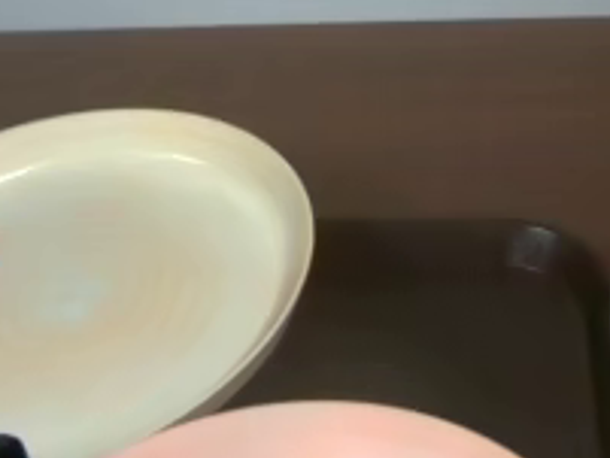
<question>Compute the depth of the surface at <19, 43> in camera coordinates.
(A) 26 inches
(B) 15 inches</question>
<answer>A</answer>
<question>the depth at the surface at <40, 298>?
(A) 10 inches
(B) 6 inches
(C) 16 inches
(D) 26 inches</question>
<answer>C</answer>
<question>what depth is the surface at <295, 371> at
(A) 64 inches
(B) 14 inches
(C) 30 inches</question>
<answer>B</answer>
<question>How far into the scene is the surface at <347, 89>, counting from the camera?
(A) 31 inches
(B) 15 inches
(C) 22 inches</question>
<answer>C</answer>
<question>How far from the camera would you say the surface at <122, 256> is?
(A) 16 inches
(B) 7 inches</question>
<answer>A</answer>
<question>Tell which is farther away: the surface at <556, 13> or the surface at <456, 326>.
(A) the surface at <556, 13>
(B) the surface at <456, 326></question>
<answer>A</answer>
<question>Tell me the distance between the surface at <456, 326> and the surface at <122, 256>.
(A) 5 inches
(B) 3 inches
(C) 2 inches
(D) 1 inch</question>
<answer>A</answer>
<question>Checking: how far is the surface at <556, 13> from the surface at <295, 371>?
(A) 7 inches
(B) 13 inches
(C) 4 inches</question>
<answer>B</answer>
